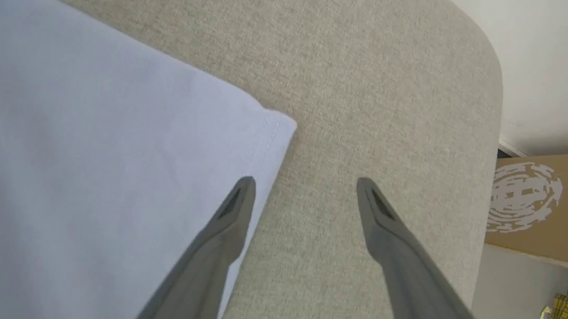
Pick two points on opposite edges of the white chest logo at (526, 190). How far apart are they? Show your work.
True size: about 17.1 cm
Endpoints: (521, 229), (531, 162)
Apparent size = sqrt((531 - 521)^2 + (229 - 162)^2) = 68 px
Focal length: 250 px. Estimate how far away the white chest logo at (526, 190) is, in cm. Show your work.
Depth = focal length * true size / apparent size = 250 * 17.1 / 68 = 62.9 cm
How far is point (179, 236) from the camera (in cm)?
13.1
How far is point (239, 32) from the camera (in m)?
0.154
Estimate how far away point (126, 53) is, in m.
0.128
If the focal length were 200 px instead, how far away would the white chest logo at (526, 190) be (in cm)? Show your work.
Depth = focal length * true size / apparent size = 200 * 17.1 / 68 = 50.3 cm
